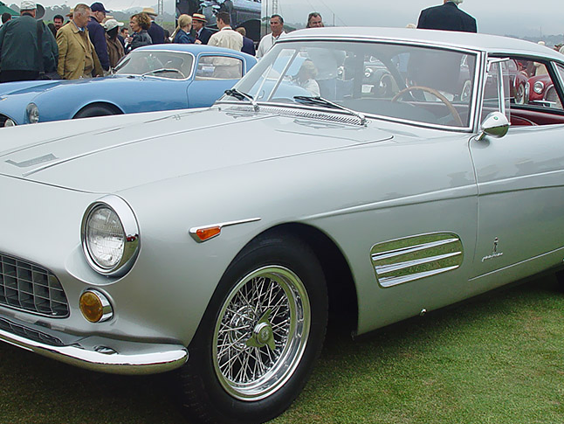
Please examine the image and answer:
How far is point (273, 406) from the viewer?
2.97 metres

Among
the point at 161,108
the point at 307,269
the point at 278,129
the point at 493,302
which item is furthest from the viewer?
the point at 161,108

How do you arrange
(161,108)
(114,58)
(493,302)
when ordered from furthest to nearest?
(114,58)
(161,108)
(493,302)

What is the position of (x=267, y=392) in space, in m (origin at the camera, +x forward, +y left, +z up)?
(2.96, 0.05, -0.67)

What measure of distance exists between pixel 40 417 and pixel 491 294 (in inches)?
89.0

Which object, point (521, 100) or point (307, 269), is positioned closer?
point (307, 269)

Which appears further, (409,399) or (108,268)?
(409,399)

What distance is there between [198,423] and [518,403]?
1313 millimetres

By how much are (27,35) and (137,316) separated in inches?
294

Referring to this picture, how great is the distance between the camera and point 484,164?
3663 mm

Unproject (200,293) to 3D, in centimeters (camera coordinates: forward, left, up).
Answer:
(257, 26, -26)

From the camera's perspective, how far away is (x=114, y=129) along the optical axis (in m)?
3.84

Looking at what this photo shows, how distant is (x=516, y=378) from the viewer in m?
3.49

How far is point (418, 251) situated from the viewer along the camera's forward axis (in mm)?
3354

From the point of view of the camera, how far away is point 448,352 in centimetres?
374

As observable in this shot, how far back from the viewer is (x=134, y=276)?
246 centimetres

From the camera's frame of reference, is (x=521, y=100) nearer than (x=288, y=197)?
No

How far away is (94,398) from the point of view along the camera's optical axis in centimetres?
311

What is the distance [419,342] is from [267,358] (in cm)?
110

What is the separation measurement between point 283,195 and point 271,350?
0.61 m

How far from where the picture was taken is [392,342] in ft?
12.6

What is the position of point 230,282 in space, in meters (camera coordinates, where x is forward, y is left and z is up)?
(2.67, 0.17, -0.24)

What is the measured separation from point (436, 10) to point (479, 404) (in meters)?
4.80
